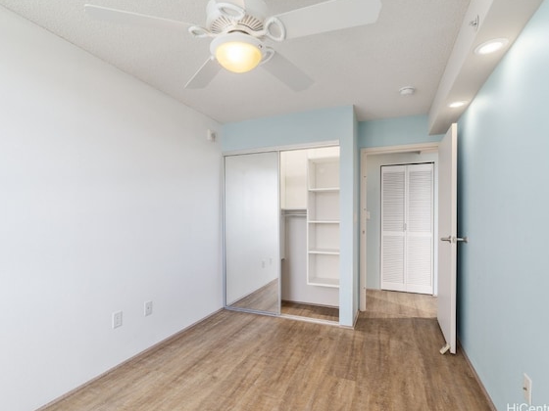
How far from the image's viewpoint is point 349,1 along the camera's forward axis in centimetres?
105

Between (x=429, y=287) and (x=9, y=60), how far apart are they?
5.08 m

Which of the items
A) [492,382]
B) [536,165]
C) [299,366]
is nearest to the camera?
[536,165]

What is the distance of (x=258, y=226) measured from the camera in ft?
11.8

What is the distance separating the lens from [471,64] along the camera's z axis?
171cm

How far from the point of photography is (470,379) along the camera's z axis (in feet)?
6.91

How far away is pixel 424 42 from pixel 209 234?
108 inches

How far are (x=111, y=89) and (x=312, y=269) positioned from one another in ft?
9.67

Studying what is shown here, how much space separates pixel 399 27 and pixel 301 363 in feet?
8.41

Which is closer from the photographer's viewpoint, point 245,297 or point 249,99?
point 249,99

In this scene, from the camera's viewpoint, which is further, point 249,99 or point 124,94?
point 249,99

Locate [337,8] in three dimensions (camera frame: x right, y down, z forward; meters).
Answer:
(0.24, -0.76, 1.08)

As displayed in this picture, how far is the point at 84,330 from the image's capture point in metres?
2.01

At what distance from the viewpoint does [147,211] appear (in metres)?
2.53

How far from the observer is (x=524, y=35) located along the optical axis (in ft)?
4.44

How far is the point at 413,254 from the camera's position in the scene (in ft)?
14.1

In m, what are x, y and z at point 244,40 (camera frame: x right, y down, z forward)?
(-0.13, -0.73, 1.24)

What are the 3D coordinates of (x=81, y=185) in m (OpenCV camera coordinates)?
(-1.37, -0.14, 2.00)

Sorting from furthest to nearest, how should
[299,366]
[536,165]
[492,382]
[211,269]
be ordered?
[211,269], [299,366], [492,382], [536,165]

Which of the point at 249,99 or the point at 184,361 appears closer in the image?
the point at 184,361

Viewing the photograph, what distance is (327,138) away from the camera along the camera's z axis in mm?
3124

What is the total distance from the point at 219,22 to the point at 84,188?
153 cm

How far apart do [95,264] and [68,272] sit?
0.64ft
